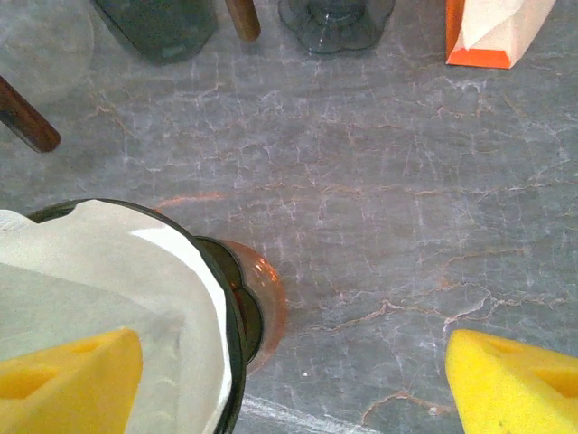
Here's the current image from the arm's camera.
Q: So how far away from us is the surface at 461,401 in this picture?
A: ~3 inches
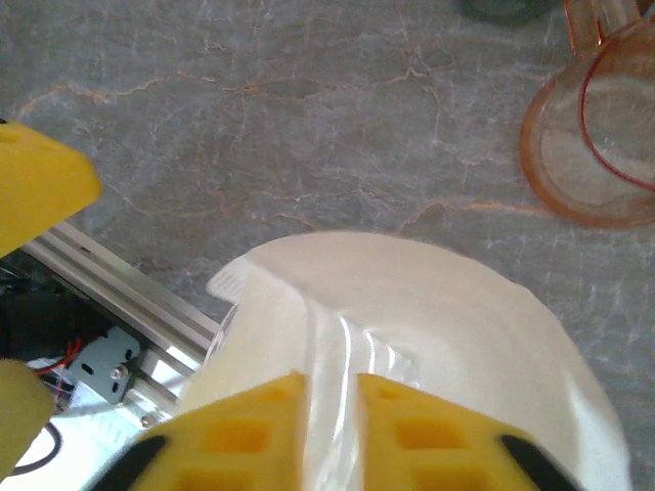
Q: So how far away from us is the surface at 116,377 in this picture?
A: ~14 inches
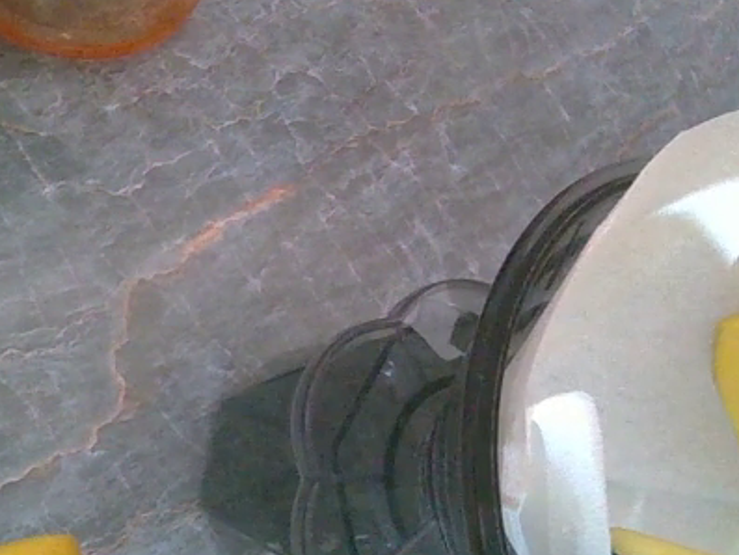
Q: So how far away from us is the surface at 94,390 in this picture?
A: ~9 inches
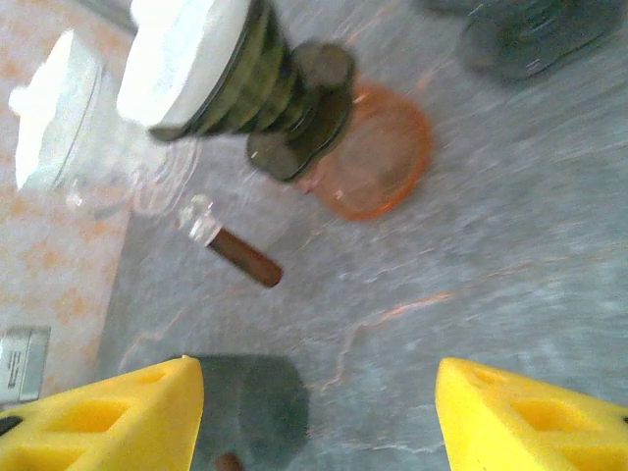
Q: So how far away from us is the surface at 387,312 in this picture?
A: ~11 inches
